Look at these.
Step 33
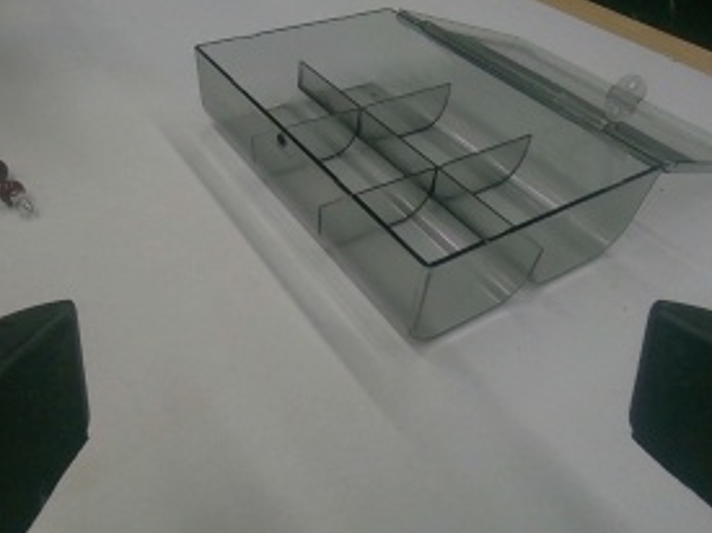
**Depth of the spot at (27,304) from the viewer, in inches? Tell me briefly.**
8.0 inches from the camera.

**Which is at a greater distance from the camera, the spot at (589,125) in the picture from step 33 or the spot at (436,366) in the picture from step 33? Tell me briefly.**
The spot at (589,125) in the picture from step 33 is farther.

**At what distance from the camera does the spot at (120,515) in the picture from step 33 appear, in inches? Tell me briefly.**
It's roughly 6.0 inches from the lens.

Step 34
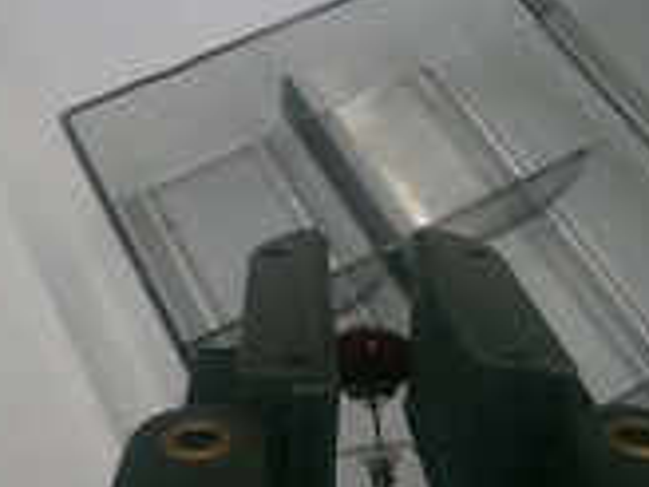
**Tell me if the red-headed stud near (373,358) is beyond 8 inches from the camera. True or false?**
False.

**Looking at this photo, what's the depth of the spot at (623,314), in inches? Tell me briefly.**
The camera is 9.3 inches from the spot at (623,314).

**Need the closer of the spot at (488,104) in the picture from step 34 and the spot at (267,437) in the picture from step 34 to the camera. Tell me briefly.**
The spot at (267,437) in the picture from step 34 is nearer the lens.

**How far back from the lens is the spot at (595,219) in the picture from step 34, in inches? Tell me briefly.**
9.7 inches.

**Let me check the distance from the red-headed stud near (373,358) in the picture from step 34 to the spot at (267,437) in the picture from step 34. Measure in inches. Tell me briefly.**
Estimated: 0.9 inches.

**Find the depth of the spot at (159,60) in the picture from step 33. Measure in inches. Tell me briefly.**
I'd estimate 14.3 inches.

